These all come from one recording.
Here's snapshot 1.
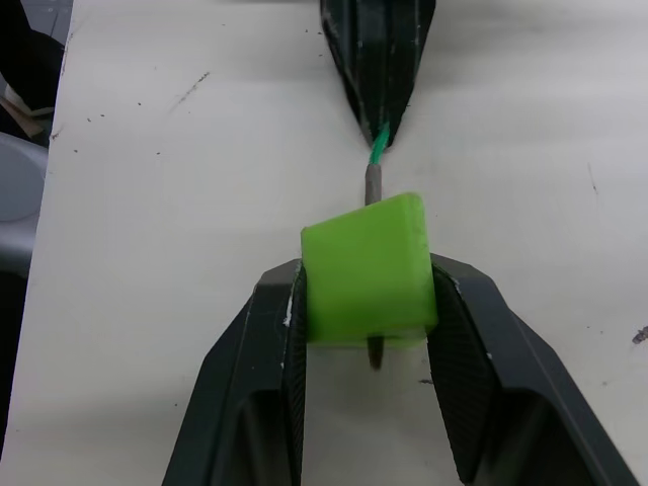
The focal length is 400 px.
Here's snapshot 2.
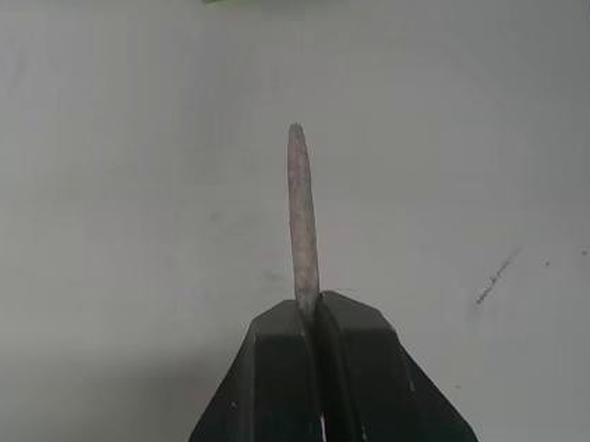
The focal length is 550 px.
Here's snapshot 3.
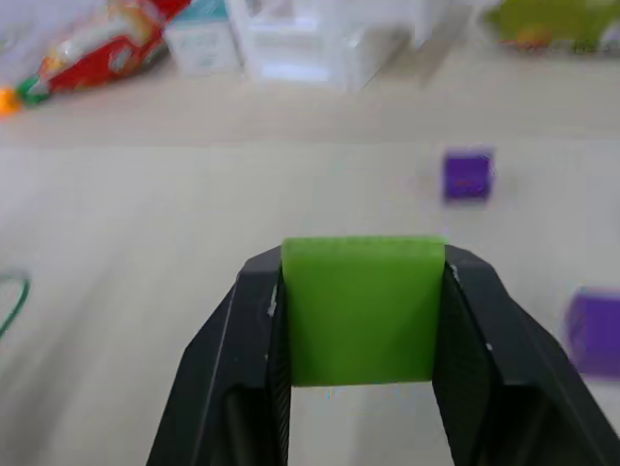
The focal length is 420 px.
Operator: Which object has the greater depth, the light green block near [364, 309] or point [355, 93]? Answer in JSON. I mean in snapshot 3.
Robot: {"value": "point [355, 93]"}
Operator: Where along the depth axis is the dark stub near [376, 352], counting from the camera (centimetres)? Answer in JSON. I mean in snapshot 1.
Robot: {"value_cm": 9.1}
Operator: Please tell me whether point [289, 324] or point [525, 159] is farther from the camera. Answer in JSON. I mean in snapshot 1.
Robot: {"value": "point [525, 159]"}
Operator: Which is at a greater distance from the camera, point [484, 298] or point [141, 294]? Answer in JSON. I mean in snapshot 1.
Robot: {"value": "point [141, 294]"}
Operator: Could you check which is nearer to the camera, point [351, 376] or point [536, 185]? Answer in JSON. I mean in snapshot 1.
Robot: {"value": "point [351, 376]"}
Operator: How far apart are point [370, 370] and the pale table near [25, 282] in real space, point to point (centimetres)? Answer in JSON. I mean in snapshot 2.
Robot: {"value_cm": 8.8}
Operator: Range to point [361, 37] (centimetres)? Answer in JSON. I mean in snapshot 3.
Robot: {"value_cm": 38.2}
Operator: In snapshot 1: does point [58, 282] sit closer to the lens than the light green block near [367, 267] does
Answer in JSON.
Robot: {"value": false}
